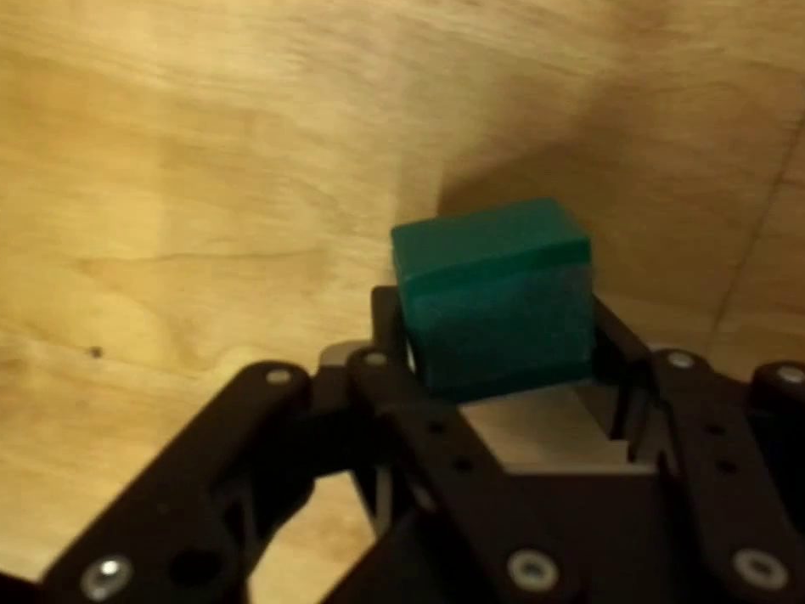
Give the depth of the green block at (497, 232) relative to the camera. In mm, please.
148

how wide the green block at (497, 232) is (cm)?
4.3

